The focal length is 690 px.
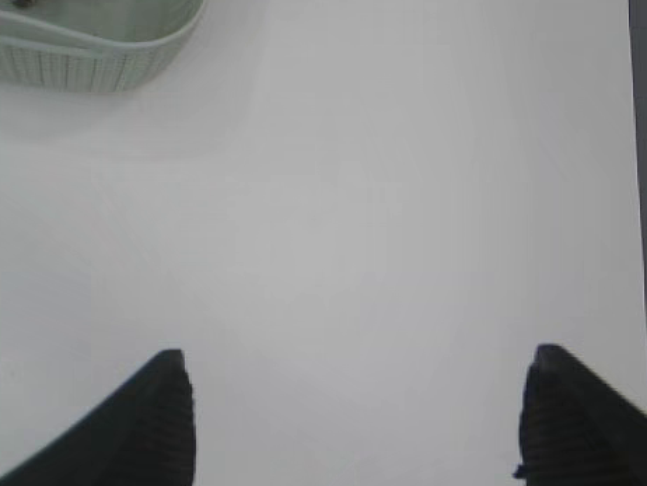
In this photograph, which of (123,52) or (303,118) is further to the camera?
(303,118)

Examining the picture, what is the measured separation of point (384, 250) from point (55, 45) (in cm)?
20.8

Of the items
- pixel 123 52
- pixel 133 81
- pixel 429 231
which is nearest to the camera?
pixel 123 52

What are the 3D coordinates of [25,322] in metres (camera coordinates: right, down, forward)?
(-0.139, 0.037, 0.334)

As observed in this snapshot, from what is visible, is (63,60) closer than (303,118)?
Yes

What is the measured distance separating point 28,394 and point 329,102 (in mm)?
224

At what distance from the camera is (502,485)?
0.406 meters

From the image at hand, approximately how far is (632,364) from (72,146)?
0.374 metres

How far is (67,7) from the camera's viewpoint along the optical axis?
1.194 feet

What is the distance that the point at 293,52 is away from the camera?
411 mm

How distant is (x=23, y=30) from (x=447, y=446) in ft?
0.987

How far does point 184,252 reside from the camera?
36.6 cm

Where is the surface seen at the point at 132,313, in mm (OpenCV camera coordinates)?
(-95, 35, 351)

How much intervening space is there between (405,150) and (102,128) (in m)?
0.176

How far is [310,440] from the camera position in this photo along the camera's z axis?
1.213ft

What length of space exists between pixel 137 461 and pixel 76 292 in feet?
0.879

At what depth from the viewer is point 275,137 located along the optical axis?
0.396 metres

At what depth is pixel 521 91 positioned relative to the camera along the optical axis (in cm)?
46.7

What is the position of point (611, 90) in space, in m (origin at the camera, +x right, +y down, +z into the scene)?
(0.213, -0.113, 0.498)

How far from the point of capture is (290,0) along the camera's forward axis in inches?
16.40

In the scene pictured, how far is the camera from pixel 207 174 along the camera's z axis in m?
0.378

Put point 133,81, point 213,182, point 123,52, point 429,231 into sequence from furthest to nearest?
point 429,231 → point 213,182 → point 133,81 → point 123,52

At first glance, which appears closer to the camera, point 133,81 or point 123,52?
point 123,52
